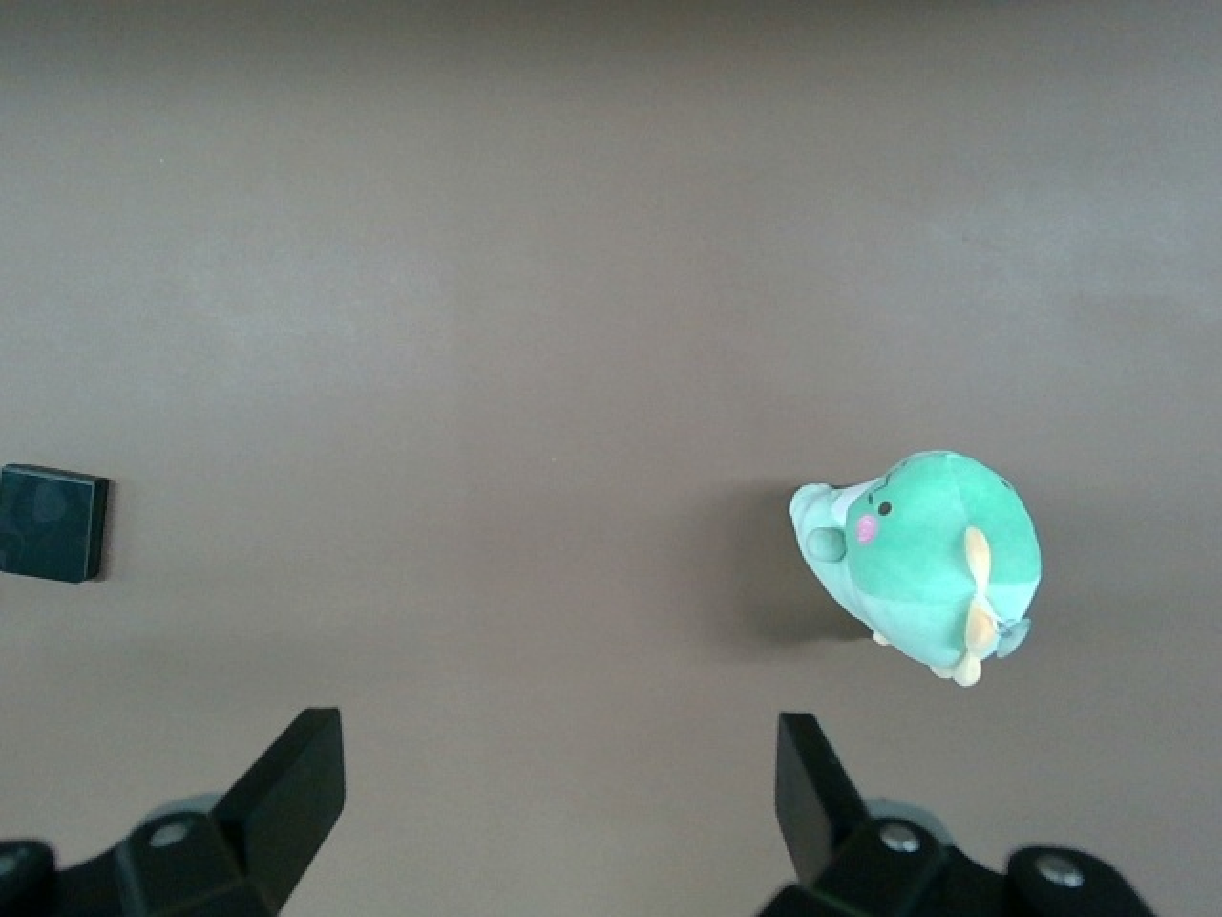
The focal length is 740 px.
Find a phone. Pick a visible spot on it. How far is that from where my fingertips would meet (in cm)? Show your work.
Where the fingertips would meet: pixel (567, 730), depth: about 16.4 cm
Phone: pixel (52, 522), depth: about 56.8 cm
Ahead = object depth - fingertip depth = 56.8 - 16.4 = 40.4 cm
Right of the fingertips: about -42.7 cm
Down from the fingertips: about -1.2 cm
Straight-line distance = sqrt(ahead^2 + right^2 + down^2) = sqrt(40.4^2 + (-42.7)^2 + (-1.2)^2) = 58.8 cm
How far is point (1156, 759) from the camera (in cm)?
59.0
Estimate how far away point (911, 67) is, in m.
0.540
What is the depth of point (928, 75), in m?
0.540
